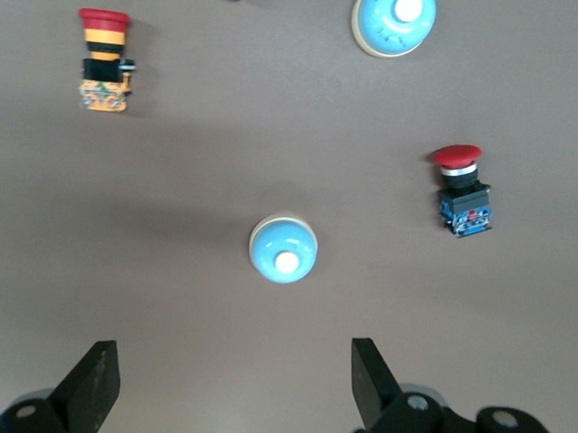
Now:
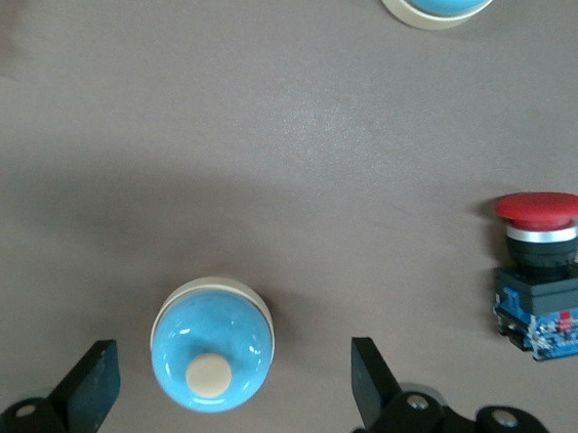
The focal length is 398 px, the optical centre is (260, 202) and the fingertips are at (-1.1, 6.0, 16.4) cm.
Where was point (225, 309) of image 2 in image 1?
[289, 230]
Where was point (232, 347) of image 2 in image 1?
[296, 248]
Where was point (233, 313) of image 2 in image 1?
[293, 232]
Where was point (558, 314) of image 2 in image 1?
[468, 212]
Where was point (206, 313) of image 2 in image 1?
[279, 233]
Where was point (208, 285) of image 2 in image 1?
[278, 218]
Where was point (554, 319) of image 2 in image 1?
[466, 215]
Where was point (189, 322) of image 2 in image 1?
[271, 239]
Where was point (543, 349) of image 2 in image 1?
[461, 231]
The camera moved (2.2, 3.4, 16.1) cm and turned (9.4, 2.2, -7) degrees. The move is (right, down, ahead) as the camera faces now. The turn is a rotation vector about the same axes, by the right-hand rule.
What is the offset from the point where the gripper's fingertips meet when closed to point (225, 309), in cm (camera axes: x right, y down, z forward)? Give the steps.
Match in image 1: (289, 230)
Lens distortion: small
Without the rotation = (289, 230) rotated by (-9.4, -2.2, 7) degrees = (266, 299)
Parallax in x = 266 - 225 = 41 px
Pixels from centre = 266 - 260 = 6 px
Depth = (focal length * move right - pixels from centre * move ahead) / parallax = (398 * 2.2 - 6 * 16.1) / 41 = (875.6 - 96.6) / 41 = 779 / 41 = 19.0 cm
Right of the camera = (x - centre x) * depth / focal length = (225 - 260) * 19.0 / 398 = -1.7 cm
Down from the camera = (y - centre y) * depth / focal length = (309 - 202) * 19.0 / 398 = 5.1 cm
From the fingertips = (right, down, depth) - fingertips = (-1.7, 5.1, 19.0) - (-1.1, 6.0, 16.4) = (-0.6, -0.9, 2.6) cm
Would closing now pinch that exact spot? no
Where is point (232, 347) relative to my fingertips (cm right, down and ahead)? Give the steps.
Match in image 1: (296, 248)
Lens distortion: small
Without the rotation = (296, 248) rotated by (-9.4, -2.2, 7) degrees = (271, 319)
Parallax in x = 271 - 232 = 39 px
Pixels from centre = 271 - 260 = 11 px
Depth = (focal length * move right - pixels from centre * move ahead) / parallax = (398 * 2.2 - 11 * 16.1) / 39 = (875.6 - 177.1) / 39 = 698.5 / 39 = 17.9 cm
Right of the camera = (x - centre x) * depth / focal length = (232 - 260) * 17.9 / 398 = -1.3 cm
Down from the camera = (y - centre y) * depth / focal length = (347 - 202) * 17.9 / 398 = 6.5 cm
From the fingertips = (right, down, depth) - fingertips = (-1.3, 6.5, 17.9) - (-1.1, 6.0, 16.4) = (-0.2, 0.5, 1.5) cm
Would closing now pinch that exact spot? maybe
